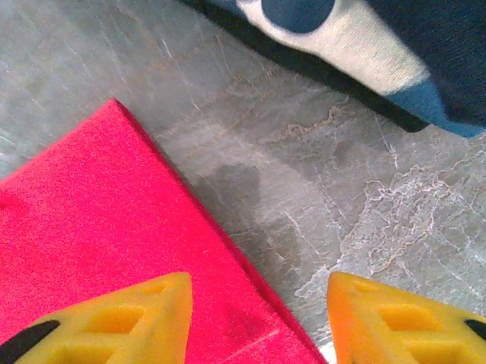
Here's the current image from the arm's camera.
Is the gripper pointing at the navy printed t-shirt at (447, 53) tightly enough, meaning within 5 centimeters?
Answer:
No.
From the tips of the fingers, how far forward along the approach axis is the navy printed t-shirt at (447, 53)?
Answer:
1.5 centimeters more.
